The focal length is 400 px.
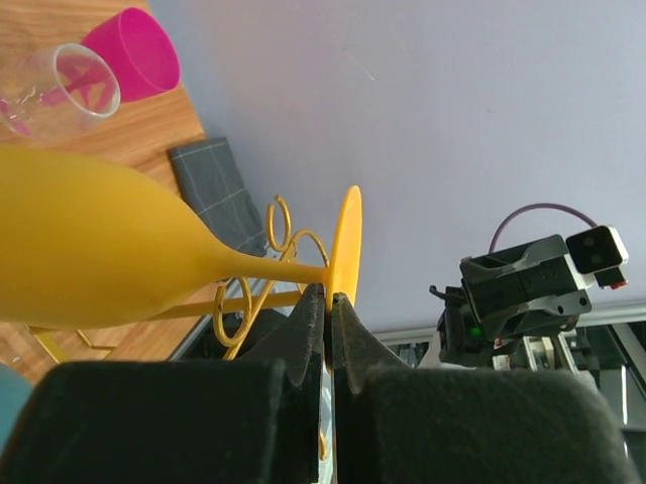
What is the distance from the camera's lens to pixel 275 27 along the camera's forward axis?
2.252ft

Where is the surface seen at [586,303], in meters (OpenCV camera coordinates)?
(0.238, 0.053, 0.360)

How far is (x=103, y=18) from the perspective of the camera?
1.861 feet

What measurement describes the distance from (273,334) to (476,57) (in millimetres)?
676

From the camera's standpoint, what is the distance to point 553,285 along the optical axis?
37.0 cm

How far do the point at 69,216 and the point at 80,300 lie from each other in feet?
0.077

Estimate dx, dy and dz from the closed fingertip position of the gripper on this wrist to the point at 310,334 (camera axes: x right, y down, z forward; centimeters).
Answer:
(-0.4, 0.3, -5.4)

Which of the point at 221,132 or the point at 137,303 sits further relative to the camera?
the point at 221,132

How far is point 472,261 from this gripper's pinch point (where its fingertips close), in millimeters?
271

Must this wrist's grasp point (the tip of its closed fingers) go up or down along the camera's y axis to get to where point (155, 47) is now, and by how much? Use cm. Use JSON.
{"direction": "up", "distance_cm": 24.3}

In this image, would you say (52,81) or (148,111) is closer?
(52,81)

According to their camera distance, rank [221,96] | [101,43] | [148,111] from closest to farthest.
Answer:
[101,43] → [148,111] → [221,96]

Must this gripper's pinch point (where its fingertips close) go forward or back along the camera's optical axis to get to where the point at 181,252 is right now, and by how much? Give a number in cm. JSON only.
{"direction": "back", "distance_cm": 2.7}

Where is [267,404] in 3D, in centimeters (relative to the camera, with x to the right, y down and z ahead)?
(-0.5, 1.4, 3.3)

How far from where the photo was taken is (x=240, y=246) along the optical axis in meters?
0.757

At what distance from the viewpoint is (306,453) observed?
6.0 centimetres

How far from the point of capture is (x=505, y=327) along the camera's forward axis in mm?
359

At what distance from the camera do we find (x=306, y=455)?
0.061 m

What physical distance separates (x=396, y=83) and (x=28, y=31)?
52.0 cm

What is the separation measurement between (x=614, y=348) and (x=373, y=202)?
522.0 cm

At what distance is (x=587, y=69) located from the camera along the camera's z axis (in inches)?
23.68

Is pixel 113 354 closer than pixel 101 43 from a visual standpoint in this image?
No

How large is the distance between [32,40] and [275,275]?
0.529 metres

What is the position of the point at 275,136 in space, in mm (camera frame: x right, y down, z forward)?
(-107, -216, 780)

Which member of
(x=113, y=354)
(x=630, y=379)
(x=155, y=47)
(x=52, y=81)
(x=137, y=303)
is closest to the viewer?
(x=137, y=303)

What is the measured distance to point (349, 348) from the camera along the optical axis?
0.087 meters

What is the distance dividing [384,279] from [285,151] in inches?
13.65
